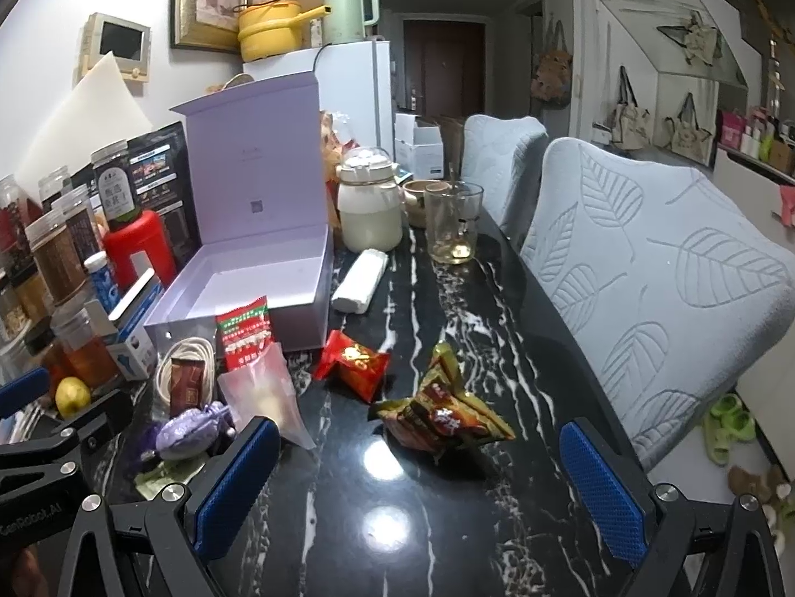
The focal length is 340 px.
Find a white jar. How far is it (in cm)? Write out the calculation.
Pixel: (370, 206)
Edge pixels: (337, 200), (400, 198)
Size in pixels = √((400 − 337)² + (200 − 198)²) = 63 px
Actual size ≈ 9.3 cm
Distance = focal length × actual size ÷ size in pixels = 340 × 9.3 ÷ 63 = 50.2 cm
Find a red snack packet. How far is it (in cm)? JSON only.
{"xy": [361, 366], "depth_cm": 29.9}
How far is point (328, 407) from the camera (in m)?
0.294
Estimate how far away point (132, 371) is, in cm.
29.8
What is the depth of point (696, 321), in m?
0.245
